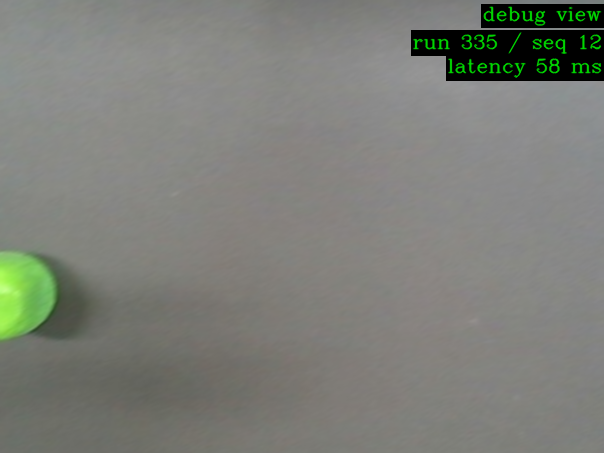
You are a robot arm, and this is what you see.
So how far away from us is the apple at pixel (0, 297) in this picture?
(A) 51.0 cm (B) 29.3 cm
(A)
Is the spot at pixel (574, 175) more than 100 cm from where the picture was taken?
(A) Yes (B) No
(B)
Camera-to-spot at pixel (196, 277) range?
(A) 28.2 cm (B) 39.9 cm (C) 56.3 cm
(C)
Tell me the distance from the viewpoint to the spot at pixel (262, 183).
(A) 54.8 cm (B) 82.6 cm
(A)
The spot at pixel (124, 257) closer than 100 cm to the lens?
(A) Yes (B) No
(A)
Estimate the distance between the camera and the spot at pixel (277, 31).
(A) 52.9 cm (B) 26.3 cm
(A)
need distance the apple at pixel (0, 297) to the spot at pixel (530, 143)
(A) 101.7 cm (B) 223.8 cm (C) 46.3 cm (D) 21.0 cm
(C)
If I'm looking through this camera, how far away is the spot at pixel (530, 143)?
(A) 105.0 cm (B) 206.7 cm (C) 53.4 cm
(C)
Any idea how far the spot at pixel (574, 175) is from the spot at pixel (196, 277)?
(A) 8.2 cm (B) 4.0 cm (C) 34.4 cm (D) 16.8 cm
(C)
